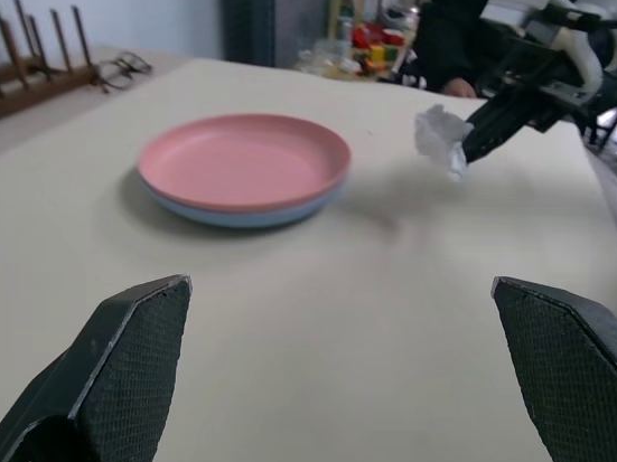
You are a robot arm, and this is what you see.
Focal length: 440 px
The z-distance from the camera to the crumpled tissue at <438, 139> is 339 mm.
Looking at pixel <377, 293> and pixel <140, 62>, what sits nearer the lens is pixel <377, 293>.
Relative to the camera, pixel <561, 403> sits at a depth of 76 mm.
